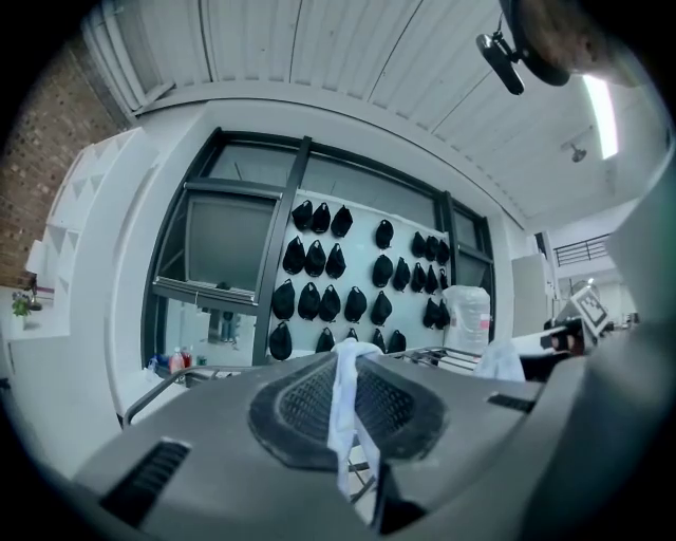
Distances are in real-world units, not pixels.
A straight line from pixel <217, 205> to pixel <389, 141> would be 160.2 centimeters long.
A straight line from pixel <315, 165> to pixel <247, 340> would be 167.3 centimeters long.
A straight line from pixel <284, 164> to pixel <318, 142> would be 38.7 centimeters long.
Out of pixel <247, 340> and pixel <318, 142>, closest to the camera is pixel <247, 340>.
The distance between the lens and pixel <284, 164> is 130.2 centimeters.
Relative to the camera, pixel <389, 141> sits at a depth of 117.8 centimeters.
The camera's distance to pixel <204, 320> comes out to 99.7 centimeters.
